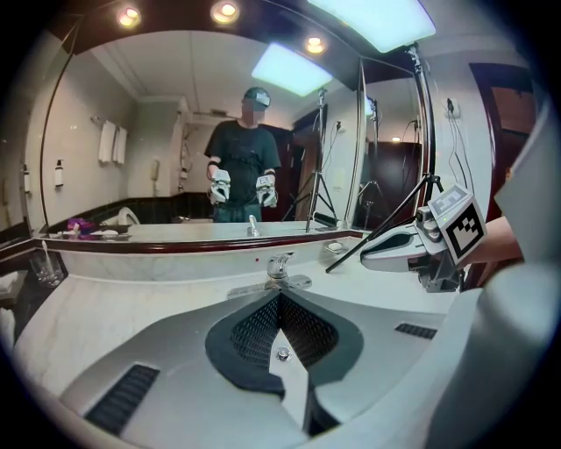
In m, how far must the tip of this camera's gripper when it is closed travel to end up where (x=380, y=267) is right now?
0.158

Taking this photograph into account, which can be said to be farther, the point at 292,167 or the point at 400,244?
the point at 292,167

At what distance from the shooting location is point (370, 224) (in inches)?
31.59

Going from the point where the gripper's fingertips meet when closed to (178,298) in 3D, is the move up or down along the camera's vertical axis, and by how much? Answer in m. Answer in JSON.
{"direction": "down", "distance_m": 0.149}

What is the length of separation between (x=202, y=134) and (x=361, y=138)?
7.121ft

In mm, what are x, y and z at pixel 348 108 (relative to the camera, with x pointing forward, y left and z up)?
(821, -584, 959)

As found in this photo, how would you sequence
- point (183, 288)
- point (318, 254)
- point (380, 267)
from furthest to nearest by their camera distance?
point (318, 254)
point (183, 288)
point (380, 267)

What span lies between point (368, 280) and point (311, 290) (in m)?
0.258

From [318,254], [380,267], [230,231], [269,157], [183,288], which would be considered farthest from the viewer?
[269,157]

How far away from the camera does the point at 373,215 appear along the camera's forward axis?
0.781 metres

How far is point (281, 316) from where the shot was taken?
0.097m

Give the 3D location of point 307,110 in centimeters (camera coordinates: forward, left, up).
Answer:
(143.4, -38.3, 149.6)

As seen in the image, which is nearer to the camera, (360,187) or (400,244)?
(400,244)

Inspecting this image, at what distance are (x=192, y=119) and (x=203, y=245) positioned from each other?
82.90 inches

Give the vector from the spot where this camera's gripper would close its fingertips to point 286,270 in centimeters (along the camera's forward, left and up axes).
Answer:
(23.1, -1.2, -7.5)

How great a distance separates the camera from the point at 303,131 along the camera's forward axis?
1.636 m

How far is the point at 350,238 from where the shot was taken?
615mm

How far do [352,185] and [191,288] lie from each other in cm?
108.7

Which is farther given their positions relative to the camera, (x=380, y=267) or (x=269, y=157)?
(x=269, y=157)

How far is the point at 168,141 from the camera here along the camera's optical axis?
114.7 centimetres

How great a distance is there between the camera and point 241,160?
840 mm

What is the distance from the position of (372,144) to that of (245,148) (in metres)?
0.883

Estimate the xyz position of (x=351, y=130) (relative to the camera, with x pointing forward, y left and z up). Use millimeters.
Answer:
(844, -574, 735)

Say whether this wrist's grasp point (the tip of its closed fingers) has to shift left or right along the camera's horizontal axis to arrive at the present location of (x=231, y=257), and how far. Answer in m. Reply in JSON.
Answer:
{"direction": "left", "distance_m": 0.150}

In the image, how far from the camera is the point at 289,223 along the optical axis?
1044mm

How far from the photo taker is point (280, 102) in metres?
1.499

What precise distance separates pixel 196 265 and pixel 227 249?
4.12 inches
